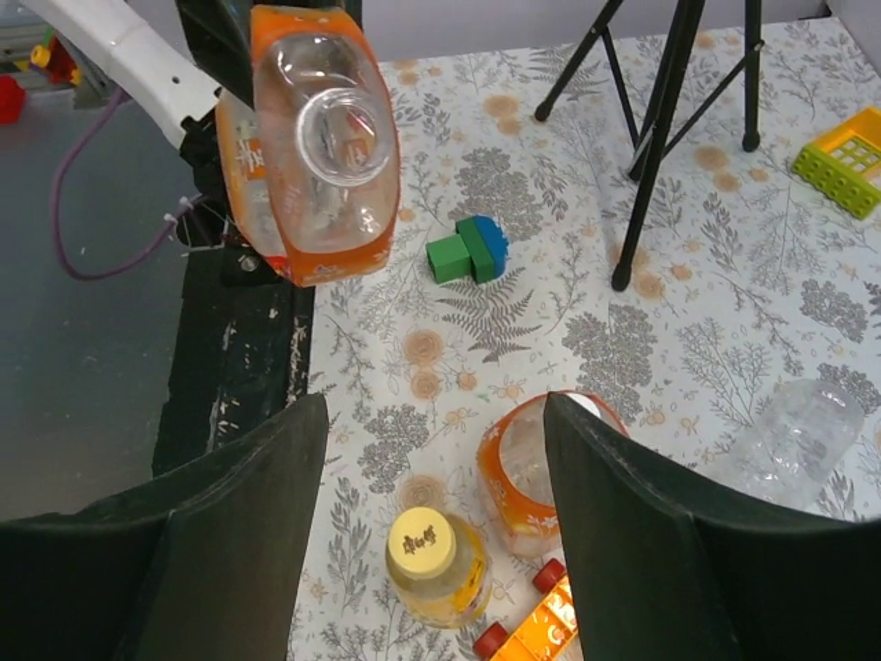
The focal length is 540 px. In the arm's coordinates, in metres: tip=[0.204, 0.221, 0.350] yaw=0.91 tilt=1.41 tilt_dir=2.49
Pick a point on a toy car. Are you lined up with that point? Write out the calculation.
Toy car: pixel (548, 630)
Spot straight below the gripper: (456, 522)
Error right in the image ~ 0.060 m
Error up in the image ~ -0.042 m
Image right, in the arm's axes = (cos(yaw), sin(yaw)) = (cos(0.91), sin(0.91)) = (0.614, 0.790)
Image up, in the arm's axes = (-sin(yaw), cos(yaw)) = (-0.790, 0.614)
Move = error right * image right + error up * image up = 0.060 * (0.614, 0.790) + (-0.042) * (-0.790, 0.614) = (0.070, 0.022) m
New position = tip + move = (0.204, 0.221) + (0.070, 0.022) = (0.274, 0.243) m
Distance to move = sqrt(0.070**2 + 0.022**2) = 0.073 m
Lined up (within 0.02 m)? 0.073 >= 0.02, so no
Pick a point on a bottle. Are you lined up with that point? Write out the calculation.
Bottle: pixel (322, 103)
Spot straight below the gripper: (456, 522)
Error right in the image ~ -0.035 m
Error up in the image ~ 0.091 m
Image right, in the arm's axes = (cos(yaw), sin(yaw)) = (cos(0.91), sin(0.91)) = (0.614, 0.790)
Image up, in the arm's axes = (-sin(yaw), cos(yaw)) = (-0.790, 0.614)
Move = error right * image right + error up * image up = -0.035 * (0.614, 0.790) + 0.091 * (-0.790, 0.614) = (-0.093, 0.028) m
New position = tip + move = (0.204, 0.221) + (-0.093, 0.028) = (0.111, 0.249) m
Distance to move = sqrt((-0.093)**2 + 0.028**2) = 0.097 m
Lined up (within 0.02 m)? 0.097 >= 0.02, so no
